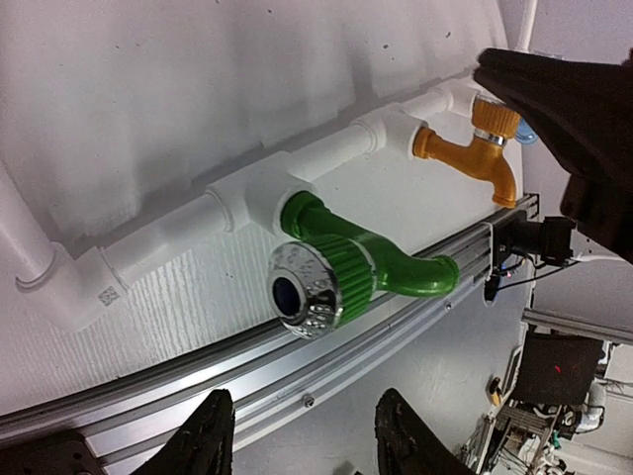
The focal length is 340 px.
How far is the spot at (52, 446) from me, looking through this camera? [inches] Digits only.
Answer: 5.6
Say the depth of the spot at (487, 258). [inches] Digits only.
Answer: 19.5
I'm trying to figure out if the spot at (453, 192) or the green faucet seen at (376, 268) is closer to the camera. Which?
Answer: green faucet seen at (376, 268)
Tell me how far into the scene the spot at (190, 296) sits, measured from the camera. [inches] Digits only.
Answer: 8.6
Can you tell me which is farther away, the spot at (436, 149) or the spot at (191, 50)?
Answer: spot at (436, 149)
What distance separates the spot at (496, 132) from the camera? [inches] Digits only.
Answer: 8.5
